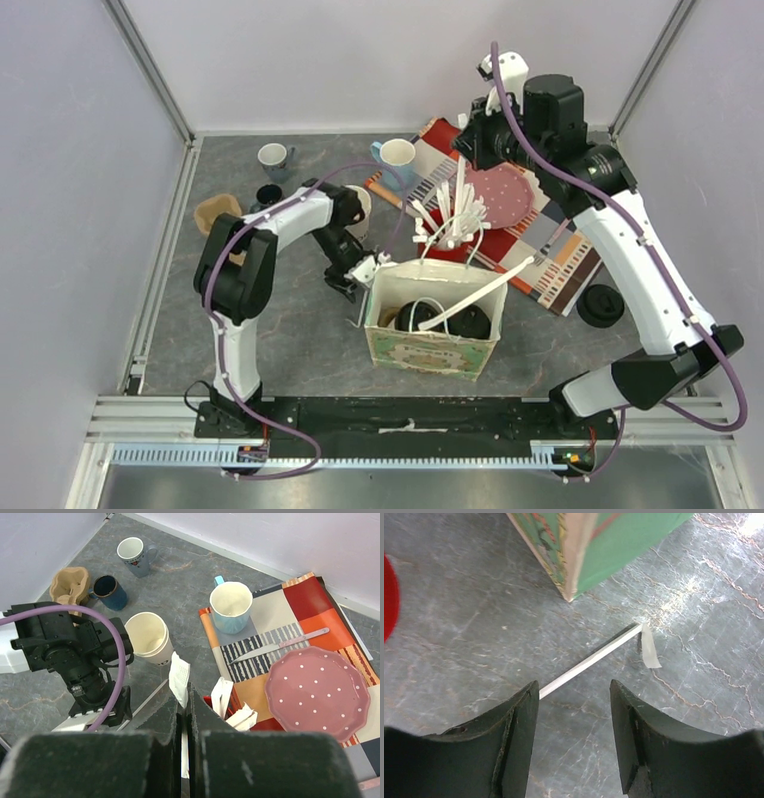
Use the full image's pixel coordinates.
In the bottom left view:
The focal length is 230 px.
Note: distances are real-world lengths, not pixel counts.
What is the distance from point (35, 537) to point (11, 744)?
571 mm

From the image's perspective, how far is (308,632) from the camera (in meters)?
0.526

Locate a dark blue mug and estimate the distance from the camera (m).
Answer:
[108, 591], 0.603 m

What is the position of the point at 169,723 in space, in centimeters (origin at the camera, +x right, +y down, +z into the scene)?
(-0.7, 2.4, 8.5)

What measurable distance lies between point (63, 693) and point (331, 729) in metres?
0.606

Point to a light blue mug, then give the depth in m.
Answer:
[230, 607], 0.532 m

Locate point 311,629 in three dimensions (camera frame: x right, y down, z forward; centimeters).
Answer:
(28.1, -6.0, 52.7)

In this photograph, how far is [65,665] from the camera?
318 mm

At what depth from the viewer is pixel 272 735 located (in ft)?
0.113

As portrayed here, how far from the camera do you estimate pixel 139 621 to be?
1.568ft

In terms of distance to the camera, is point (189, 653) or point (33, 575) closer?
point (189, 653)

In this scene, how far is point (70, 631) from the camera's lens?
30.4 cm

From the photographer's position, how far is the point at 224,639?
1.804 ft

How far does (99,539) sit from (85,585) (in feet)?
0.730

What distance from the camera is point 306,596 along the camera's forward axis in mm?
549

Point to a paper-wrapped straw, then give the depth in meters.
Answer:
[179, 677], 0.098 meters

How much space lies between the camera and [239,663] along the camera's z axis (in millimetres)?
526

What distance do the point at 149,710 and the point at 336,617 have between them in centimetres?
47.3

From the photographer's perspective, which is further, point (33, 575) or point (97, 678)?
point (33, 575)

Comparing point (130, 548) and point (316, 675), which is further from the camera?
point (130, 548)
